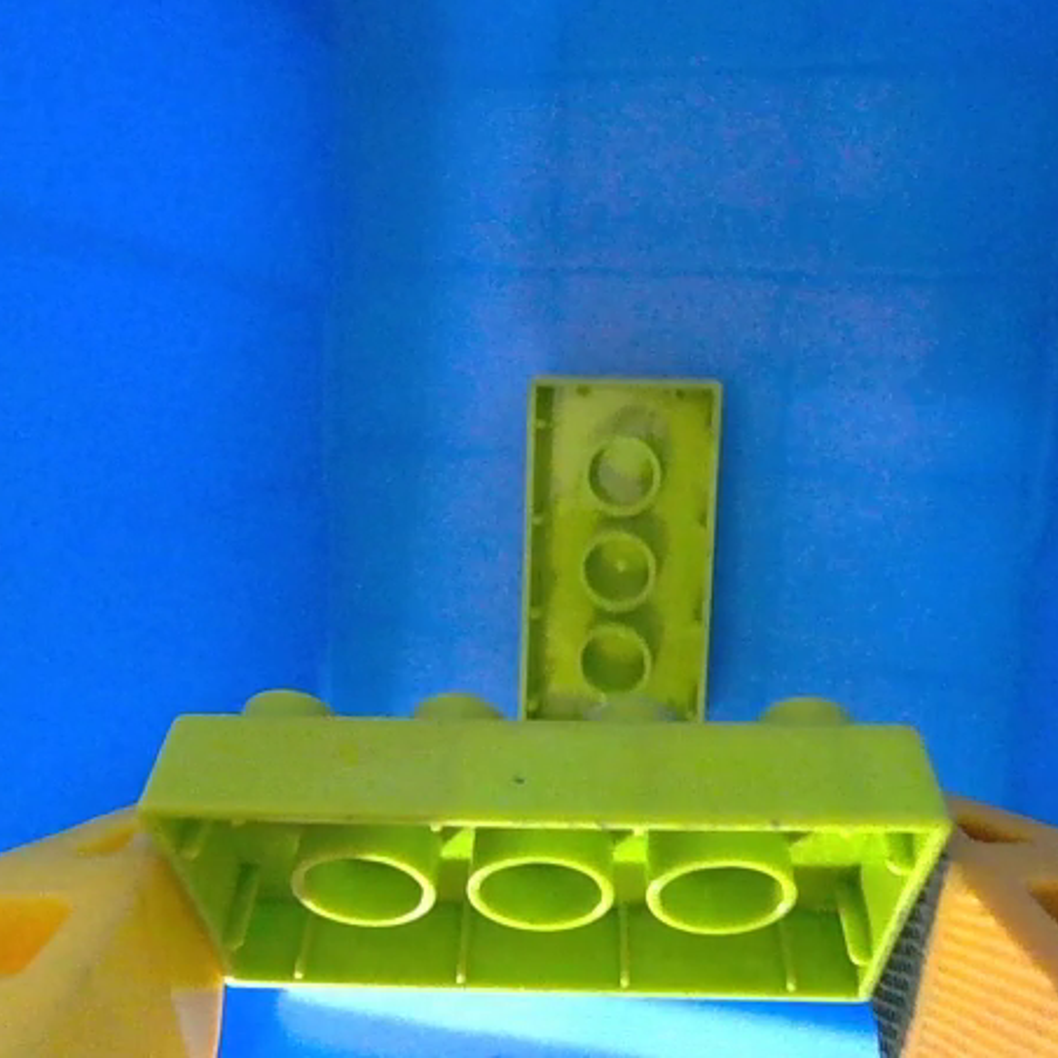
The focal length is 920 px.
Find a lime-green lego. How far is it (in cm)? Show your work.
Location: (621, 485)
Endpoints: (527, 547), (710, 552)
Size in the image = √((710 - 527)² + (552 - 547)²) = 183 px
Physical size ≈ 3.2 cm
Depth = focal length × physical size / size in the image = 920 × 3.2 / 183 = 16.1 cm
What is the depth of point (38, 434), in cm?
11.1
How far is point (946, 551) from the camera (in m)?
0.158
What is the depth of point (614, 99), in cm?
16.2
